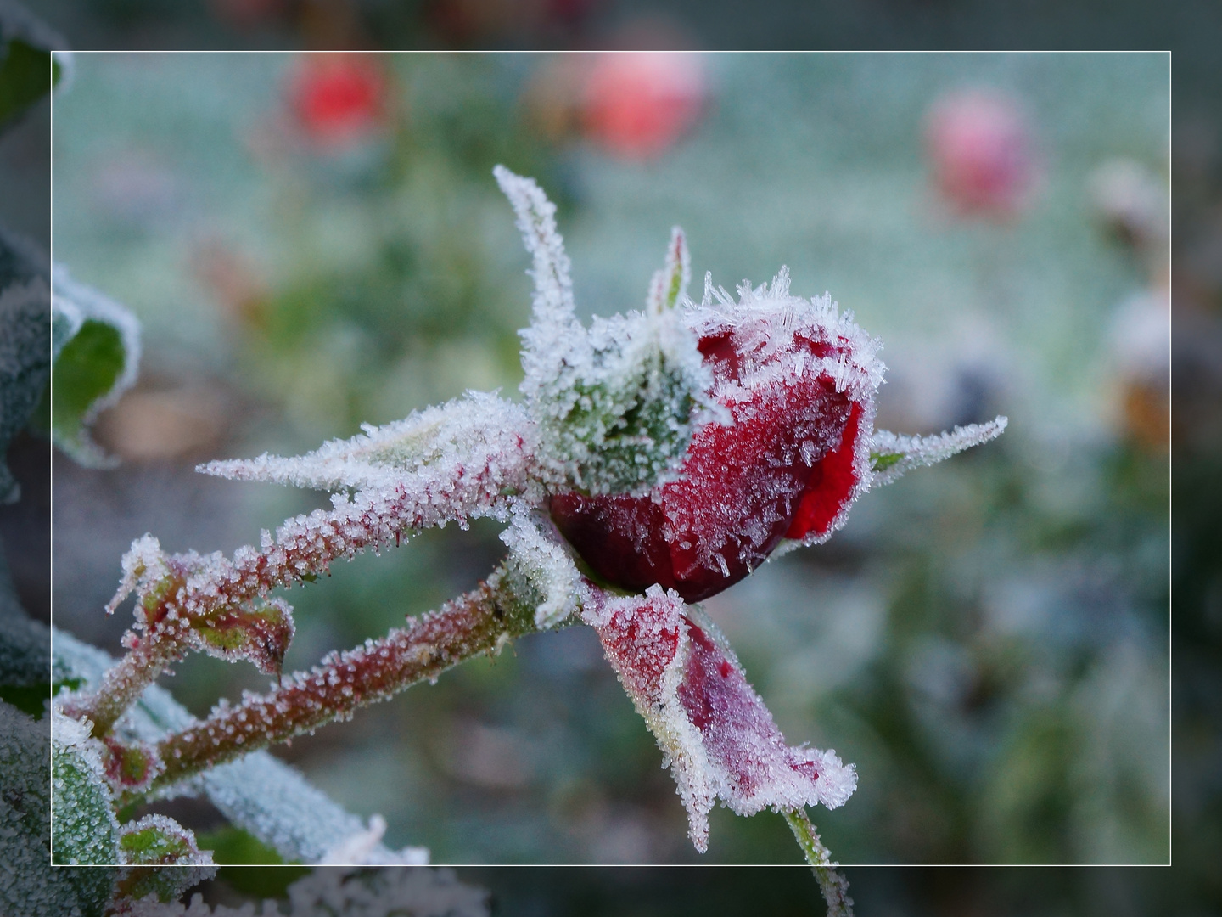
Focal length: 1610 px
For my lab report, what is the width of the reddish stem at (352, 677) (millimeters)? 4 mm
